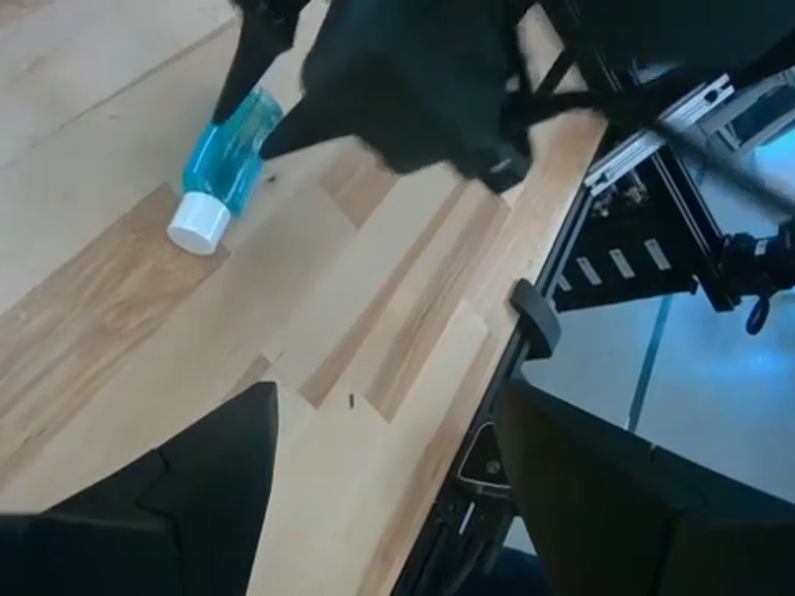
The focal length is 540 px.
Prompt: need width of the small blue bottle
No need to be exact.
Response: Roughly 31 mm.

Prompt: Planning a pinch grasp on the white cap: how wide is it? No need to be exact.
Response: It's about 22 mm across.

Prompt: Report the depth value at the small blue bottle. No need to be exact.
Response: About 251 mm from the camera.

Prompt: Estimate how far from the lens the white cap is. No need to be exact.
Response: 236 mm or so.

